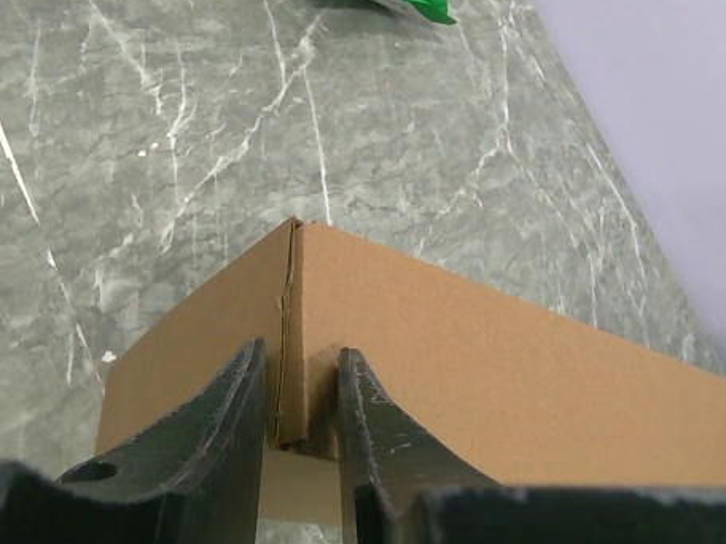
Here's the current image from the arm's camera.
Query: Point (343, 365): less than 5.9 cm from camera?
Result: nope
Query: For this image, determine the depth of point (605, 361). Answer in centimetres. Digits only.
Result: 22
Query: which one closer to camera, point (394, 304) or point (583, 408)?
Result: point (394, 304)
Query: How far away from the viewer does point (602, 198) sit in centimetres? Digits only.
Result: 65
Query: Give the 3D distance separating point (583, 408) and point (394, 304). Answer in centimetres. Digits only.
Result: 8
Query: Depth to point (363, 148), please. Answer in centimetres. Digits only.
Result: 46
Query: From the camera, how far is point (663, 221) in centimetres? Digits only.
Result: 70
